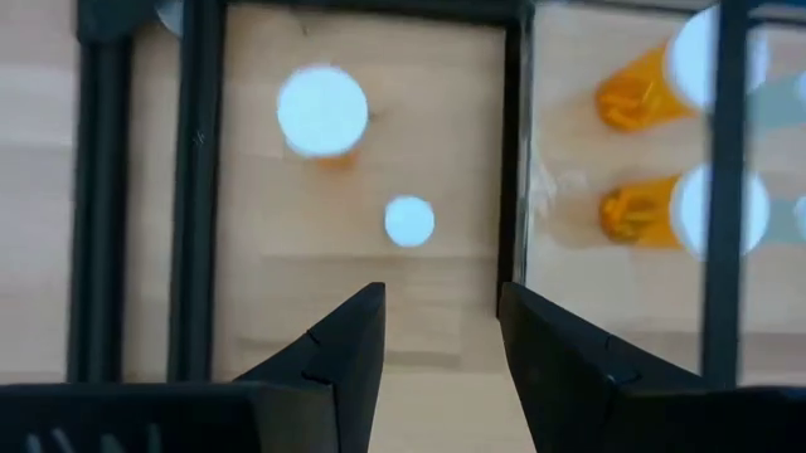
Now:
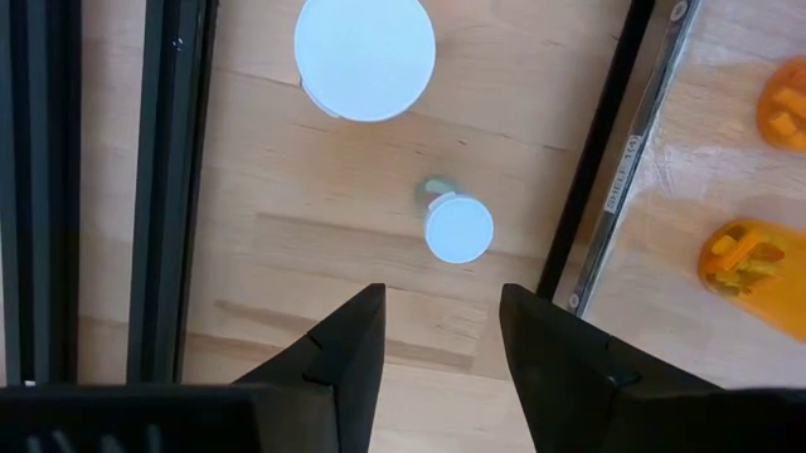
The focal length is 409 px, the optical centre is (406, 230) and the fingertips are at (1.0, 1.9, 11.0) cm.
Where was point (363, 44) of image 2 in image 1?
[322, 107]
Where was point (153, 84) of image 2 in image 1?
[182, 167]
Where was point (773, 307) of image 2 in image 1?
[665, 244]
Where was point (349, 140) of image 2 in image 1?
[326, 189]
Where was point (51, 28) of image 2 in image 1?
[114, 148]
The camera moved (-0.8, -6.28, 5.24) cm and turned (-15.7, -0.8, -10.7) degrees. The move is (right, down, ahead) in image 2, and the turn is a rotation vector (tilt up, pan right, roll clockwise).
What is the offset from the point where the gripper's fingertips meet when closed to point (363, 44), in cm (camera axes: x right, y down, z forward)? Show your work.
In image 1: (322, 107)
Lens distortion: small
Without the rotation = (322, 107) rotated by (15.7, 0.8, 10.7) degrees = (356, -45)
Parallax in y = -45 - 44 = -89 px
Pixels from centre = -45 - 230 = -275 px
Depth = (focal length * move down - pixels from centre * move ahead) / parallax = (409 * (-6.28) - (-275) * 5.24) / (-89) = (-2568.52 - (-1441)) / (-89) = -1127.52 / (-89) = 12.7 cm
Right of the camera = (x - centre x) * depth / focal length = (363 - 406) * 12.7 / 409 = -1.3 cm
Down from the camera = (y - centre y) * depth / focal length = (44 - 230) * 12.7 / 409 = -5.8 cm
From the fingertips = (right, down, depth) - fingertips = (-1.3, -5.8, 12.7) - (1.0, 1.9, 11.0) = (-2.3, -7.7, 1.7) cm
Would the fingertips close on that exact spot? no
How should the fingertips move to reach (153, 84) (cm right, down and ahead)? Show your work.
In image 1: (182, 167)
Lens distortion: small
Without the rotation = (182, 167) rotated by (15.7, 0.8, 10.7) degrees = (195, 0)
Parallax in y = 0 - 84 = -84 px
Pixels from centre = 0 - 230 = -230 px
Depth = (focal length * move down - pixels from centre * move ahead) / parallax = (409 * (-6.28) - (-230) * 5.24) / (-84) = (-2568.52 - (-1205.2)) / (-84) = -1363.32 / (-84) = 16.2 cm
Right of the camera ≈ -10.2 cm
Down from the camera ≈ -5.8 cm
From the fingertips = (right, down, depth) - fingertips = (-10.2, -5.8, 16.2) - (1.0, 1.9, 11.0) = (-11.2, -7.7, 5.2) cm
Would the fingertips close on that exact spot? no
